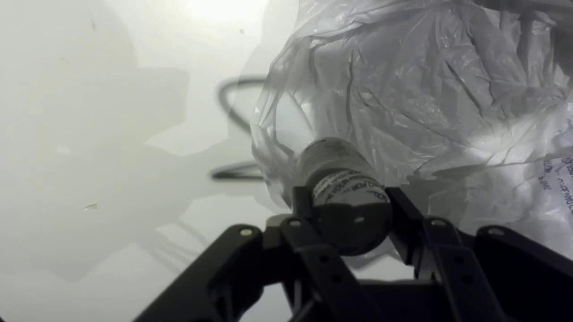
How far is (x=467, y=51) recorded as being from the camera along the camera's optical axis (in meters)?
0.272

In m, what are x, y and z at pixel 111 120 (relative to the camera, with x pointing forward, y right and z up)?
(0.302, -0.162, 0.039)

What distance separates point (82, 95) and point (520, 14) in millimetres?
370

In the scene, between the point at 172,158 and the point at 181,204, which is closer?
the point at 172,158

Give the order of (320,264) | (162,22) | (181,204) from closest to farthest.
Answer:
(320,264)
(162,22)
(181,204)

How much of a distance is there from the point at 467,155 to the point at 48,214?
424mm

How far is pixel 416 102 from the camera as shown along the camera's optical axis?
0.287 m

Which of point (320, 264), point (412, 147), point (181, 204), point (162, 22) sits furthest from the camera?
point (181, 204)

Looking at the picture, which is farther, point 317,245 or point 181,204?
point 181,204

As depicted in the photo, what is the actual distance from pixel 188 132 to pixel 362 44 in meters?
0.173

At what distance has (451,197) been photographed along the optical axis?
1.006ft

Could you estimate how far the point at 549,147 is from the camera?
0.971 ft

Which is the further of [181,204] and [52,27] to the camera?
[181,204]

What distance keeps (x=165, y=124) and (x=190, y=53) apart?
70 millimetres

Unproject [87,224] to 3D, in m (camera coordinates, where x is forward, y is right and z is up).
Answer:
(0.349, -0.213, -0.066)

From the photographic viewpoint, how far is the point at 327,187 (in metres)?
0.157

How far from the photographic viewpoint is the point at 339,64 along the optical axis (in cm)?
27.6

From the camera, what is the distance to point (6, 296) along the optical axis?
394 mm

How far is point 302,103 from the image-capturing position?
0.943ft

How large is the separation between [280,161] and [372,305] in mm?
206

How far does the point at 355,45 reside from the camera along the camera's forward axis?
0.890ft

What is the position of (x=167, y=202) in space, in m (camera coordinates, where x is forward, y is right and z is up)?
(0.337, -0.124, -0.040)

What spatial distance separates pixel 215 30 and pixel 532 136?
0.955ft
